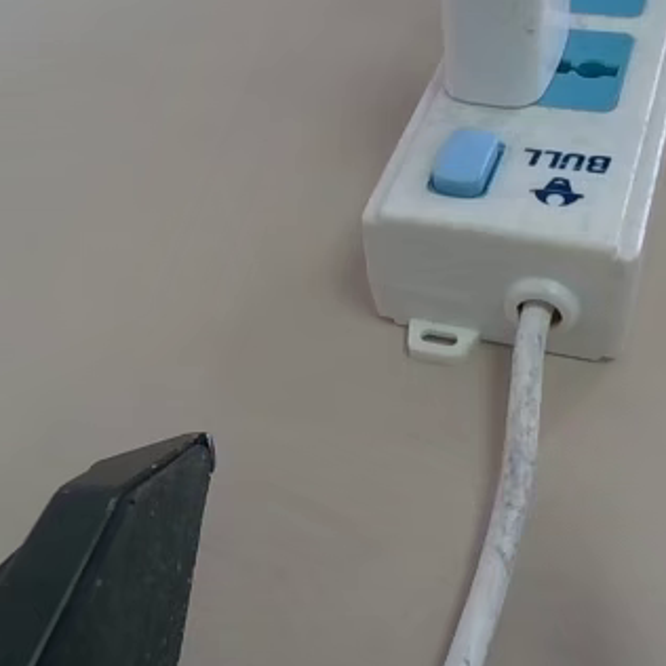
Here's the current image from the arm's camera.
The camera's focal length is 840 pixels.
So how far away from us is the blue switch at <464, 163> in this picture? Round it.
approx. 0.17 m
